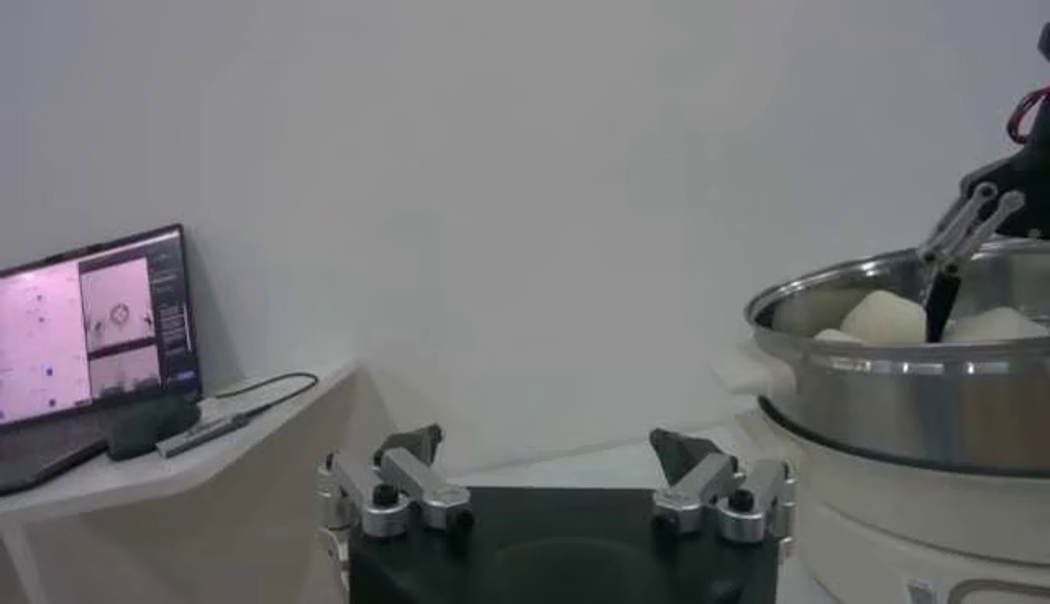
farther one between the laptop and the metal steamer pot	The laptop.
